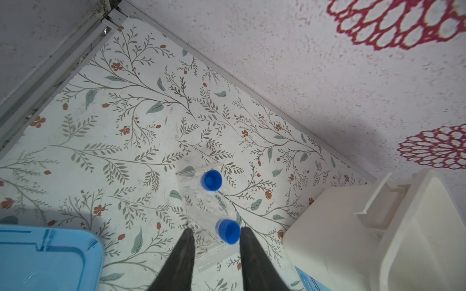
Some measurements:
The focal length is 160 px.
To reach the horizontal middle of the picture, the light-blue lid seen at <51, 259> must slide right.
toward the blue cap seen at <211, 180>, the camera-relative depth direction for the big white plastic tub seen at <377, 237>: closer
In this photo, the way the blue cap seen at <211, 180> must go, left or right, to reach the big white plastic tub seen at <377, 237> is right.
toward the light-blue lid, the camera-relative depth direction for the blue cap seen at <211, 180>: farther
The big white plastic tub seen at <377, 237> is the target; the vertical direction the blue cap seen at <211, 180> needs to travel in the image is down.
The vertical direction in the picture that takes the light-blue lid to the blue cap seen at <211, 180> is up.
